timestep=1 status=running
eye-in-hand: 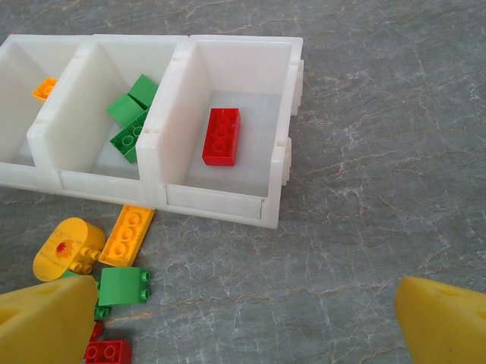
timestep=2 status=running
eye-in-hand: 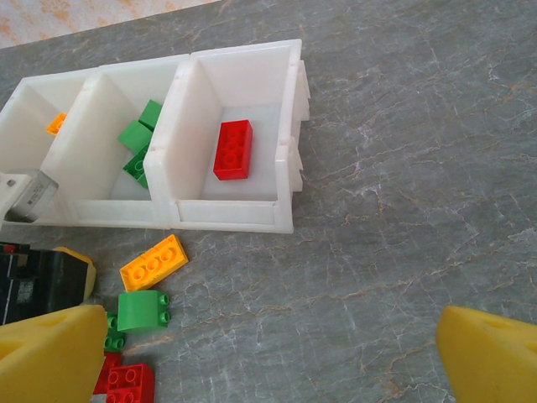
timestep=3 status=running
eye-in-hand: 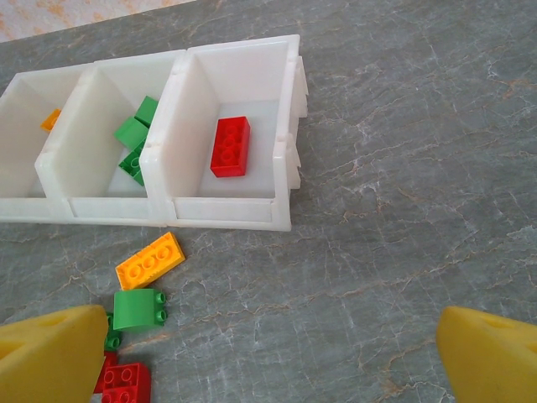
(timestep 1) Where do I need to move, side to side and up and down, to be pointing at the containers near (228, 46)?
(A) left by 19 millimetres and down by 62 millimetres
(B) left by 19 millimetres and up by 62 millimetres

B

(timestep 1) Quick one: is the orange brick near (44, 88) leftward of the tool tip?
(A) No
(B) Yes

B

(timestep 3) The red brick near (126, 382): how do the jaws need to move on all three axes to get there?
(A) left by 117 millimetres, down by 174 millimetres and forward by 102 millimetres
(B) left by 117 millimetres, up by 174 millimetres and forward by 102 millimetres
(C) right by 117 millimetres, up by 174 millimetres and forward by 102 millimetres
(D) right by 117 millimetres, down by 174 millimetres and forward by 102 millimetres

A

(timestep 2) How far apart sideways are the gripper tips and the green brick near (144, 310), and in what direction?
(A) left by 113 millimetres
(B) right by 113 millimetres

A

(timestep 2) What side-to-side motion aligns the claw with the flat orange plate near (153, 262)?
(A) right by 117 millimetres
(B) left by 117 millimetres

B

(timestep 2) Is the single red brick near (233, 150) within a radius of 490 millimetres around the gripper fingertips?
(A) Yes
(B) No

A

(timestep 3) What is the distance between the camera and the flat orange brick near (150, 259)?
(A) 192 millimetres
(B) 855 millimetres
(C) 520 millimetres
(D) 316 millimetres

D

